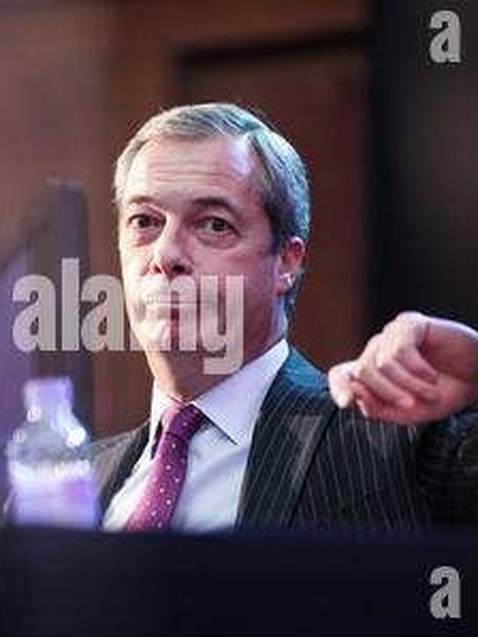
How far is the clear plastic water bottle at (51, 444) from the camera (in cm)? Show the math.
Opposite edges: (52, 377), (51, 525)
Actual size: about 12.1 cm
Apparent size = sqrt((52 - 51)^2 + (525 - 377)^2) = 148 px
Focal length: about 3750 px
Distance from the camera = focal length * actual size / apparent size = 3750 * 12.1 / 148 = 306.6 cm
